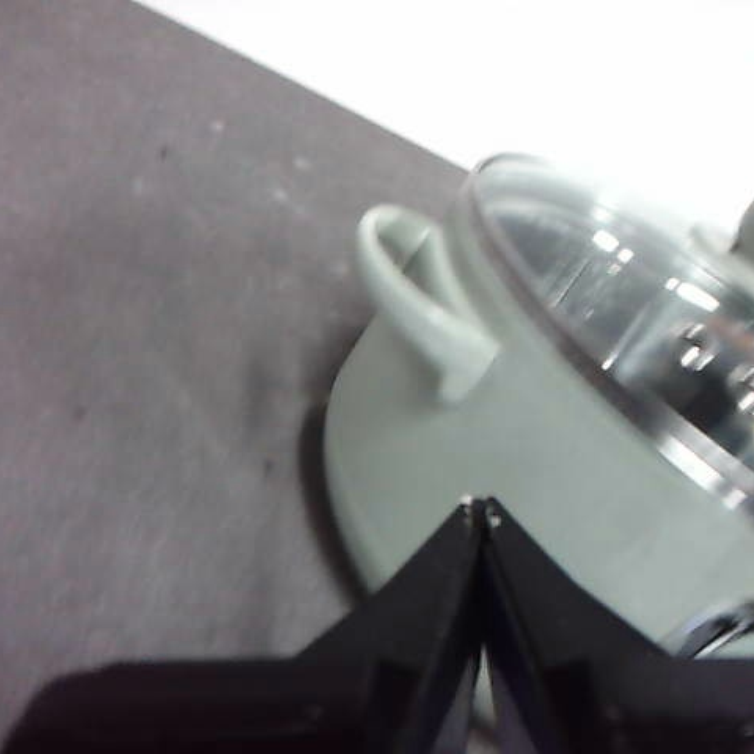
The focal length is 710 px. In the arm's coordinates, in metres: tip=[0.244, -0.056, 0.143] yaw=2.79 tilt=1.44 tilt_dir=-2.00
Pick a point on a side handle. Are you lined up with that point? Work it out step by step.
Side handle: pixel (424, 308)
Where the gripper would land if it went straight down: below the image
Gap right in the image ≈ -0.015 m
Gap up in the image ≈ 0.090 m
Image right, in the arm's axes = (cos(yaw), sin(yaw)) = (cos(2.79), sin(2.79)) = (-0.939, 0.344)
Image up, in the arm's axes = (-sin(yaw), cos(yaw)) = (-0.344, -0.939)
Move = gap right * image right + gap up * image up = -0.015 * (-0.939, 0.344) + 0.090 * (-0.344, -0.939) = (-0.017, -0.090) m
Goal = tip + move = (0.244, -0.056) + (-0.017, -0.090) = (0.227, -0.146) m
Distance to move = sqrt((-0.017)^2 + (-0.090)^2) = 0.092 m
Lined up (within 0.02 m)? 0.092 >= 0.02, so no
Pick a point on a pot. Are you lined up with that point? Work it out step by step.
Pot: pixel (484, 456)
Where the gripper would land if it went straight down: below the image
Gap right in the image ≈ 0.024 m
Gap up in the image ≈ 0.081 m
Image right, in the arm's axes = (cos(yaw), sin(yaw)) = (cos(2.79), sin(2.79)) = (-0.939, 0.344)
Image up, in the arm's axes = (-sin(yaw), cos(yaw)) = (-0.344, -0.939)
Move = gap right * image right + gap up * image up = 0.024 * (-0.939, 0.344) + 0.081 * (-0.344, -0.939) = (-0.050, -0.068) m
Goal = tip + move = (0.244, -0.056) + (-0.050, -0.068) = (0.194, -0.124) m
Distance to move = sqrt((-0.050)^2 + (-0.068)^2) = 0.084 m
Lined up (within 0.02 m)? 0.084 >= 0.02, so no
